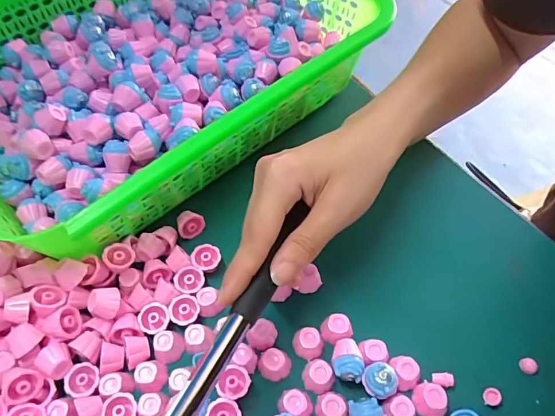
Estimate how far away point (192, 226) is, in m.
0.31
